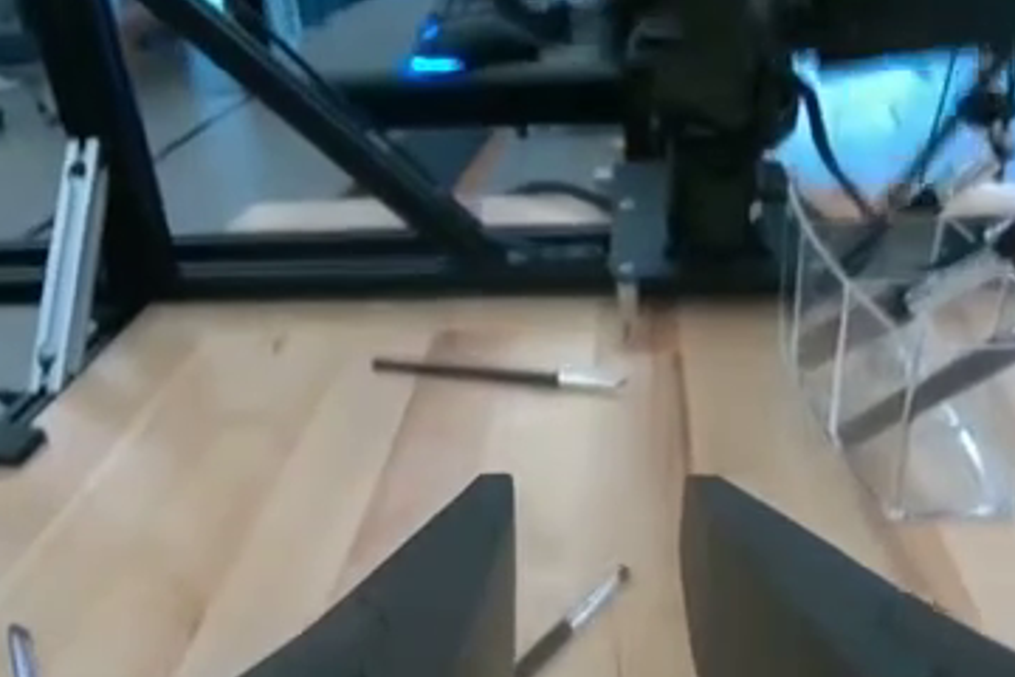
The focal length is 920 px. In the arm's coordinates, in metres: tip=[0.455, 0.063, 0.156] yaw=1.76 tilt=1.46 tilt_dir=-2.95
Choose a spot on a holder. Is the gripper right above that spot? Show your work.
Holder: pixel (937, 449)
Spot straight below the gripper: below the image
Offset right in the image ~ 0.162 m
Offset up in the image ~ 0.245 m
Image right, in the arm's axes = (cos(yaw), sin(yaw)) = (cos(1.76), sin(1.76)) = (-0.188, 0.982)
Image up, in the arm's axes = (-sin(yaw), cos(yaw)) = (-0.982, -0.188)
Move = offset right * image right + offset up * image up = 0.162 * (-0.188, 0.982) + 0.245 * (-0.982, -0.188) = (-0.271, 0.113) m
New position = tip + move = (0.455, 0.063) + (-0.271, 0.113) = (0.184, 0.176) m
Length of the move = sqrt((-0.271)**2 + 0.113**2) = 0.294 m
Lined up (within 0.02 m)? 0.294 >= 0.02, so no
